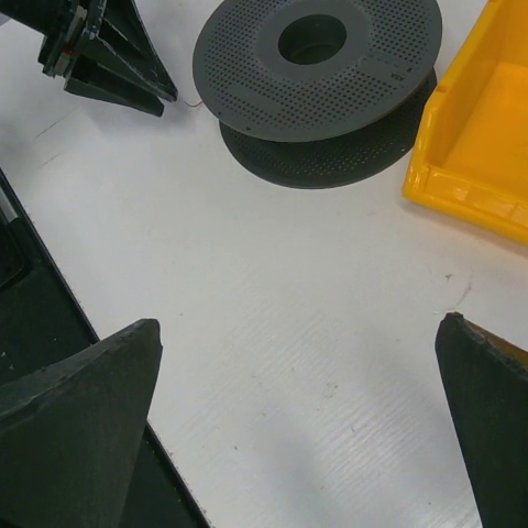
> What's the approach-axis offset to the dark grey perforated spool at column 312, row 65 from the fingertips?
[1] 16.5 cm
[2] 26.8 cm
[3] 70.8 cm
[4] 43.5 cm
[2] 26.8 cm
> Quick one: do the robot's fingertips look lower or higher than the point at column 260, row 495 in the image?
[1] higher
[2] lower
[1] higher
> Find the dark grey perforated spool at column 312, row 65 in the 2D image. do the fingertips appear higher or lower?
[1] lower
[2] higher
[1] lower
